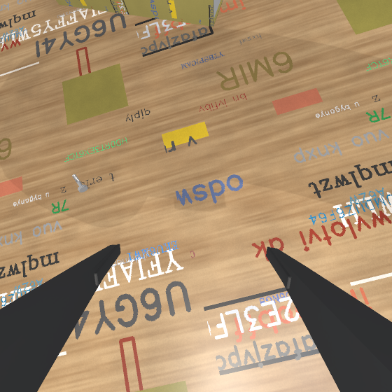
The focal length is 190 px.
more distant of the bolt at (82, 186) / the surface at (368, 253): the bolt at (82, 186)
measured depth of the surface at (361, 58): 159 millimeters
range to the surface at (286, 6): 177 millimeters
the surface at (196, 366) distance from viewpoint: 129 millimeters
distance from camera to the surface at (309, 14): 173 millimeters
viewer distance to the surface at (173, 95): 172 millimeters
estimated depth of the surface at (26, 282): 154 millimeters
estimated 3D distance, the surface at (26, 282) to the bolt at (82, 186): 89 millimeters
